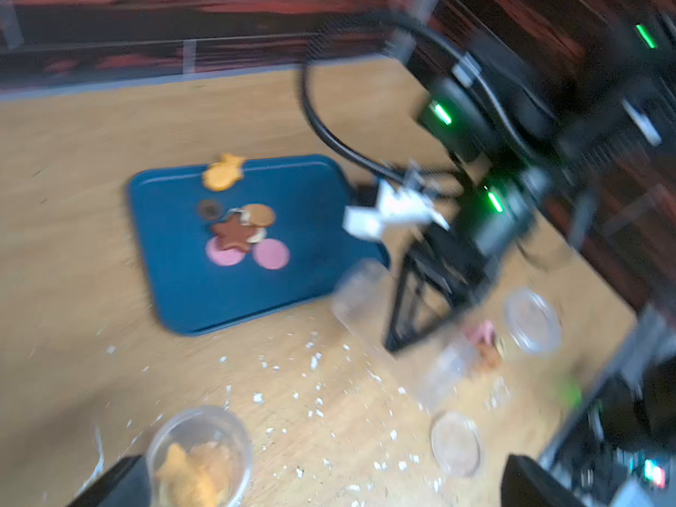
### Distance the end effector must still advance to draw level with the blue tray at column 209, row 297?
29.5 cm

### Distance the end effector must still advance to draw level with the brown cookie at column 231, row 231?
35.8 cm

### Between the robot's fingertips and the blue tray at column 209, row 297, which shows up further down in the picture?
The robot's fingertips

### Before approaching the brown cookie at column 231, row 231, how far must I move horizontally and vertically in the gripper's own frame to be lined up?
Left 10.7 cm and down 8.0 cm

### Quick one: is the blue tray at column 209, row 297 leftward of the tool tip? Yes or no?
Yes

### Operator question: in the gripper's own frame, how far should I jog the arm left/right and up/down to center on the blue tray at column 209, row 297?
Left 12.4 cm and down 13.1 cm

